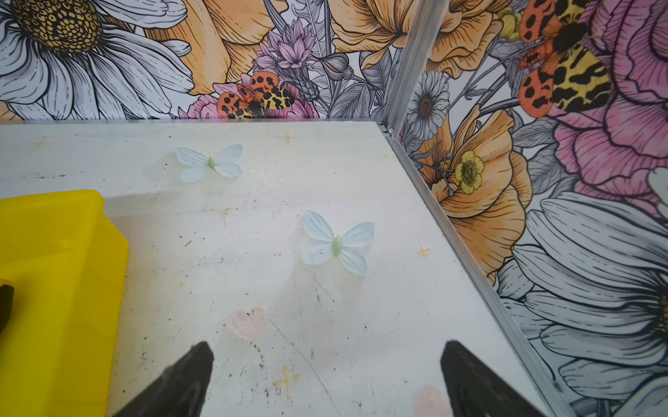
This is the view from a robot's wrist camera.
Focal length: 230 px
Q1. Left of the end effector or right of it, where's the bin seen at (61, 288)?
A1. left

Q2. Distance from the jaw tips to the bin seen at (61, 288) along the approach axis (m)?
A2. 0.070

